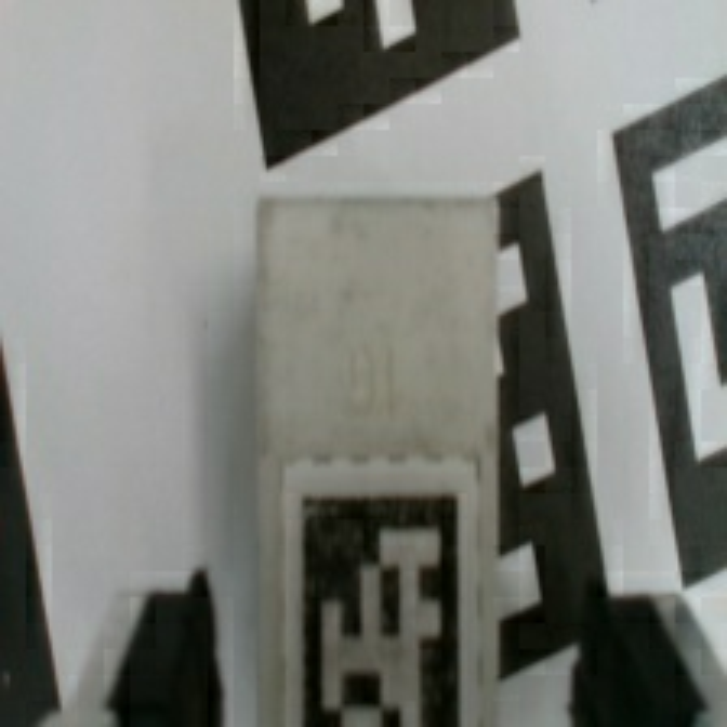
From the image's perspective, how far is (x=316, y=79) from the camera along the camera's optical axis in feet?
0.305

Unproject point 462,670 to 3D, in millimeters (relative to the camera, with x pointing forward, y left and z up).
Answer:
(64, -12, -22)

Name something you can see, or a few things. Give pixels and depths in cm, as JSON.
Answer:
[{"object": "marker board", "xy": [115, 293], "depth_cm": 9.4}]

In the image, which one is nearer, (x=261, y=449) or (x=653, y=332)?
(x=261, y=449)

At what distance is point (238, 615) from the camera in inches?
3.70

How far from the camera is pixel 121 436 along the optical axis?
0.309 ft

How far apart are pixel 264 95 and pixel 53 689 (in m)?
0.073

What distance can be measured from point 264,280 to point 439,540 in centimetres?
2.9

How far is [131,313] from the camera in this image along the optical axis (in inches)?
3.70

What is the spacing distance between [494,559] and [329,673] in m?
0.022

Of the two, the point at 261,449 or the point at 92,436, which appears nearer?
the point at 261,449

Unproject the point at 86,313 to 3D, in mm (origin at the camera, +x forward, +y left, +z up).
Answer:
(94, 52, 5)

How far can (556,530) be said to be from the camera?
9.3 cm

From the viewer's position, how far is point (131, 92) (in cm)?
9.4

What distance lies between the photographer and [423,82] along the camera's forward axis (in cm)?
9.3

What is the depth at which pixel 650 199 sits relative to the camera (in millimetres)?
92

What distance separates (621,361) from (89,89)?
0.100 m
